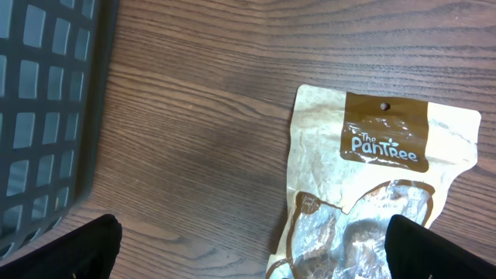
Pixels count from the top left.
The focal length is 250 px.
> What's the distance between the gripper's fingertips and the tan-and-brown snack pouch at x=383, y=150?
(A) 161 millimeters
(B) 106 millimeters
A
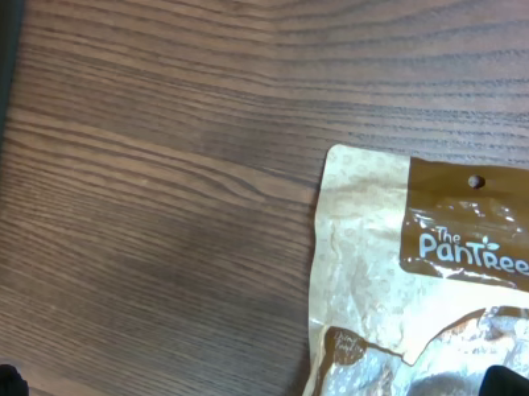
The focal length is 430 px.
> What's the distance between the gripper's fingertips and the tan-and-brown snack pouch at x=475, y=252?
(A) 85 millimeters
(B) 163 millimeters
B
